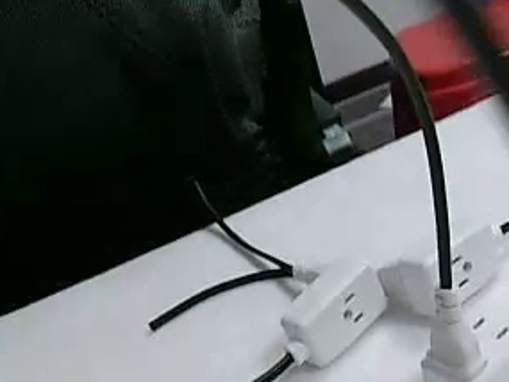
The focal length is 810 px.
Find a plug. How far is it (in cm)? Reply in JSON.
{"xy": [340, 304], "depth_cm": 32.0}
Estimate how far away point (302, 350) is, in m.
0.317
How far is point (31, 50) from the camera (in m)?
0.546
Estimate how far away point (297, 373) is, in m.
0.323
